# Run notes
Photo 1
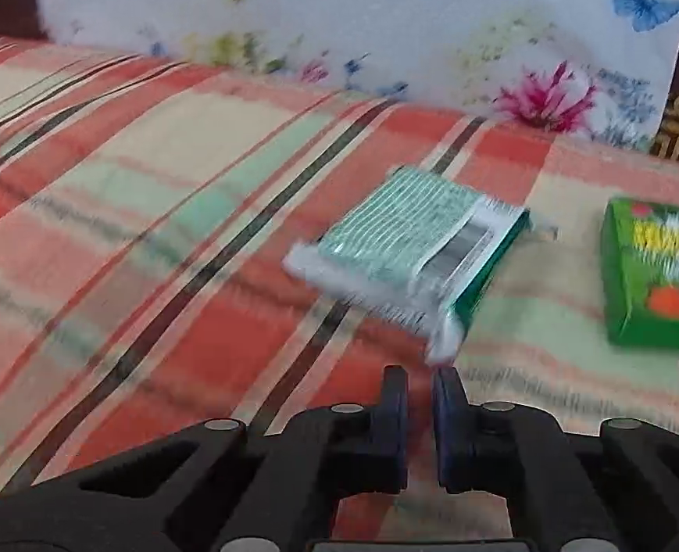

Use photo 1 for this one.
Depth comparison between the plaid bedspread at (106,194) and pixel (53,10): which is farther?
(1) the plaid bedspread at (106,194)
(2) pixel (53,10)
(2) pixel (53,10)
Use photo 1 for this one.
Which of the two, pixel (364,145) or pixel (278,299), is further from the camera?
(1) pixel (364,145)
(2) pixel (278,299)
(1) pixel (364,145)
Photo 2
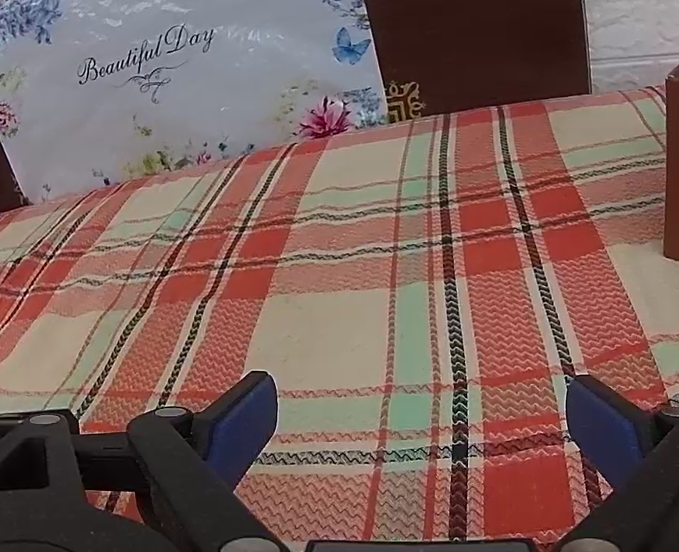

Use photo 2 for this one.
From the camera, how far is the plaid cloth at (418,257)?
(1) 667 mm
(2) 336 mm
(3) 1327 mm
(2) 336 mm
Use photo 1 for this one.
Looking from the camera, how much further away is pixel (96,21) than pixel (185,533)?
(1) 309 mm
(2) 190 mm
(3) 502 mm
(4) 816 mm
(1) 309 mm
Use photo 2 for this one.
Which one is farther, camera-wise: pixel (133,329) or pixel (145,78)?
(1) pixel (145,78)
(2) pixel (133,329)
(1) pixel (145,78)
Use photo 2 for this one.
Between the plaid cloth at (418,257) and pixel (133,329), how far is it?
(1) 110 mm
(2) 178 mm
(2) 178 mm
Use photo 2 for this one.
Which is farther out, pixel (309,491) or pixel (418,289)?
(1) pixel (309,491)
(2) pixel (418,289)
(2) pixel (418,289)
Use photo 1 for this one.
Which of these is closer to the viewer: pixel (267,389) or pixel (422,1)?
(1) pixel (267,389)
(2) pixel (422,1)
(1) pixel (267,389)
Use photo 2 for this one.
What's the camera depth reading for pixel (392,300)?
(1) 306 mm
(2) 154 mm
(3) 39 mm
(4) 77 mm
(1) 306 mm
